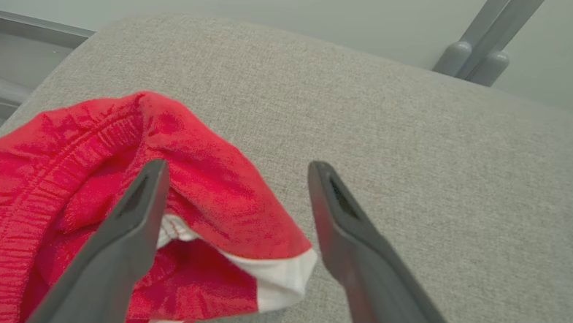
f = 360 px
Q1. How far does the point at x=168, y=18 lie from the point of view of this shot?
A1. 299 millimetres

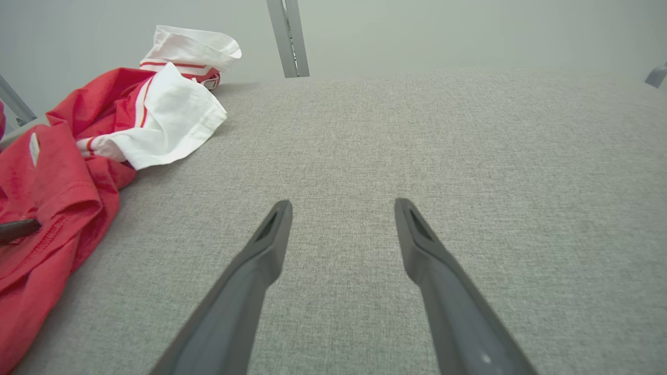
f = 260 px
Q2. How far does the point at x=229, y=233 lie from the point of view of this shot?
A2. 182 millimetres

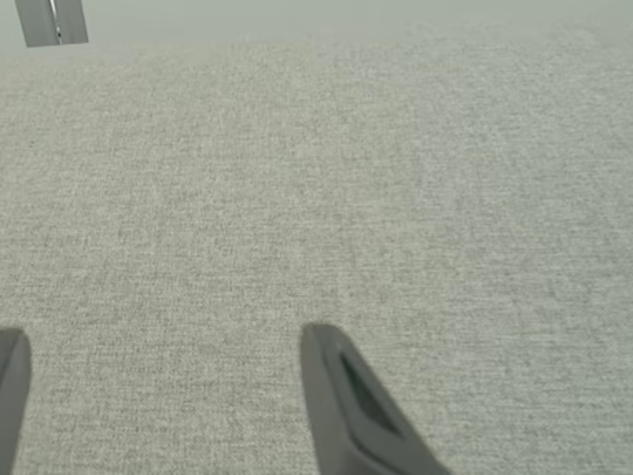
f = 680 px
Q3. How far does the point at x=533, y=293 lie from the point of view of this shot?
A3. 228 millimetres

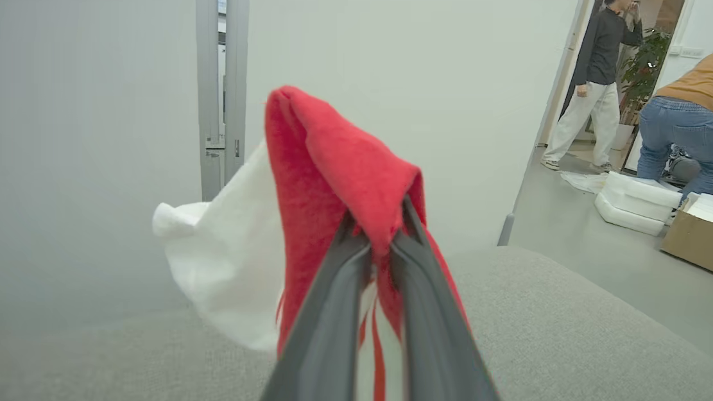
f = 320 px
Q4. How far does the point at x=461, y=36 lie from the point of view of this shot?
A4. 769 millimetres

